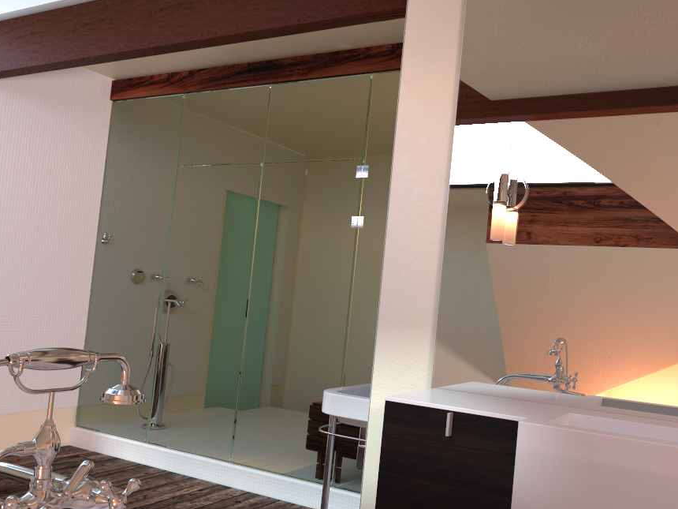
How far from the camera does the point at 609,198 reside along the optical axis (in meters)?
2.10

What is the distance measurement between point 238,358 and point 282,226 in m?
0.81

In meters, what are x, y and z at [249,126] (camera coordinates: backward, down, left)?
(-4.25, -0.77, 0.54)

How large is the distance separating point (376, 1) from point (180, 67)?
7.25 ft

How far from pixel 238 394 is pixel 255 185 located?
4.05 feet

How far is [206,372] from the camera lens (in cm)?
419

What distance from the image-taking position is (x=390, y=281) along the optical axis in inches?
96.9

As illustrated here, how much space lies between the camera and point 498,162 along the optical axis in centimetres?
222

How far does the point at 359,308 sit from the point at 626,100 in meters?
1.90

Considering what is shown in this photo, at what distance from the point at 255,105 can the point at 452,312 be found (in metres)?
2.39

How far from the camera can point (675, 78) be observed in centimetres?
206

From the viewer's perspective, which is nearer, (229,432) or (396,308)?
(396,308)

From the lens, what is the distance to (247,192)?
165 inches

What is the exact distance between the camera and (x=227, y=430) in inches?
160

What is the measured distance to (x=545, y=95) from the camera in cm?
226

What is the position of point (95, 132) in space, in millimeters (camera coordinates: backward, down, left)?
(-4791, -822, 1649)

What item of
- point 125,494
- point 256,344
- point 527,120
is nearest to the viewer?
point 125,494

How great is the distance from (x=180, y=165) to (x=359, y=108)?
51.5 inches

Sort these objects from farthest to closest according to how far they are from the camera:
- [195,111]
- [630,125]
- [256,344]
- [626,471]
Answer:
1. [195,111]
2. [256,344]
3. [630,125]
4. [626,471]

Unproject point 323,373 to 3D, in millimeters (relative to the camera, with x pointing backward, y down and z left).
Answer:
(-3774, 647, 83)

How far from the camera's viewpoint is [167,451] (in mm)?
4256

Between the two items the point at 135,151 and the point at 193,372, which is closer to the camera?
the point at 193,372
